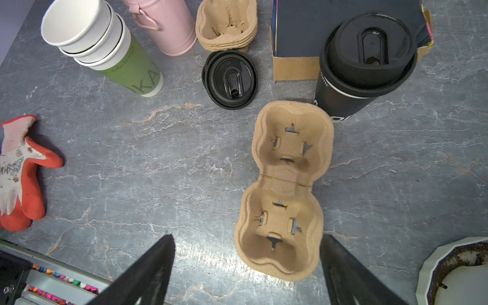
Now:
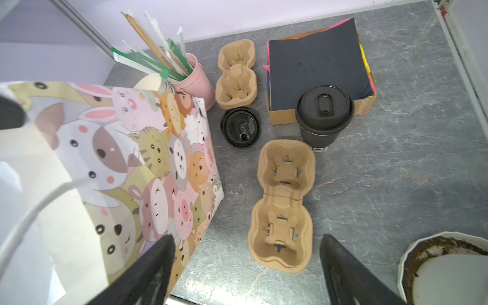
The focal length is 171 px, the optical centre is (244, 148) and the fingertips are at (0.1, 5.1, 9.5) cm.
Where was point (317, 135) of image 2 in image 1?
[349, 96]
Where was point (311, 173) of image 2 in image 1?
[326, 152]
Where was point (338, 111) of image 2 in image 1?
[396, 58]
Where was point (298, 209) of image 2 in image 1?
[305, 198]
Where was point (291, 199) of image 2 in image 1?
[297, 185]
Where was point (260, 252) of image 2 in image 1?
[250, 250]
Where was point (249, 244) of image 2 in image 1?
[236, 239]
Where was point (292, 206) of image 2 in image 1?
[297, 193]
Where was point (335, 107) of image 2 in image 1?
[391, 51]
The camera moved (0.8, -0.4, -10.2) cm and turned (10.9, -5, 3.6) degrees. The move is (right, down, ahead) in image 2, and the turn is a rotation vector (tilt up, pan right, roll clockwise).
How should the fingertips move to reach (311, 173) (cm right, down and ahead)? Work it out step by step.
Same point in image 1: (326, 152)
Lens distortion: small
Corrected for the turn = (326, 152) rotated by (-10.9, 5, -3.6) degrees = (348, 180)
Shift in x = 348 − 311 = 37 px
Pixels from centre = 348 − 244 = 104 px
Depth = (focal length × move right − pixels from centre × move ahead) / shift = (171 × 0.8 − 104 × (-10.2)) / 37 = (136.8 − (-1060.8)) / 37 = 1197.6 / 37 = 32.4 cm
Right of the camera ≈ 12.5 cm
Down from the camera ≈ 4.5 cm
Offset = (right, down, depth) − fingertips = (12.5, 4.5, 32.4) − (0.1, 5.1, 9.5) = (12.4, -0.6, 22.9) cm
Would the fingertips close on that exact spot? no
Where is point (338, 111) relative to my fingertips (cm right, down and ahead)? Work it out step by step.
Same point in image 1: (396, 58)
Lens distortion: small
Corrected for the turn = (396, 58) rotated by (-10.9, 5, -3.6) degrees = (405, 81)
Shift in x = 405 − 338 = 67 px
Pixels from centre = 405 − 244 = 161 px
Depth = (focal length × move right − pixels from centre × move ahead) / shift = (171 × 0.8 − 161 × (-10.2)) / 67 = (136.8 − (-1642.2)) / 67 = 1779 / 67 = 26.6 cm
Right of the camera ≈ 14.5 cm
Down from the camera ≈ -5.3 cm
Offset = (right, down, depth) − fingertips = (14.5, -5.3, 26.6) − (0.1, 5.1, 9.5) = (14.4, -10.4, 17.1) cm
Would the fingertips close on that exact spot? no
